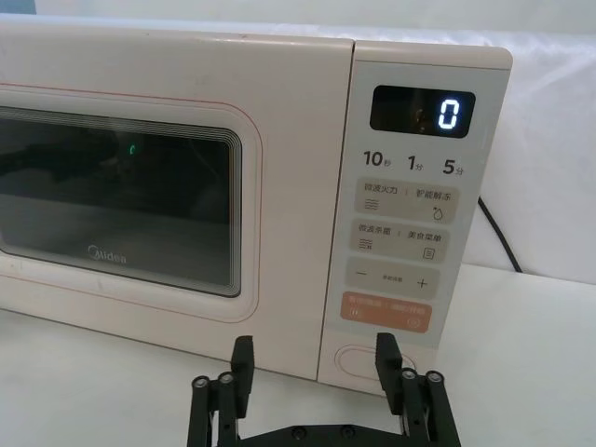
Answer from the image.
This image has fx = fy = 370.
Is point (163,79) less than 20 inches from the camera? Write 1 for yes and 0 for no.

1

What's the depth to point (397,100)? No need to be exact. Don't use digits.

eight inches

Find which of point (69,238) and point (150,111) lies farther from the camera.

point (69,238)

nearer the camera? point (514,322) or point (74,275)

point (74,275)

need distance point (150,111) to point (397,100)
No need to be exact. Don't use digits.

six inches

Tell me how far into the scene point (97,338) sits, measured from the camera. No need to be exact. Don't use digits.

thirteen inches

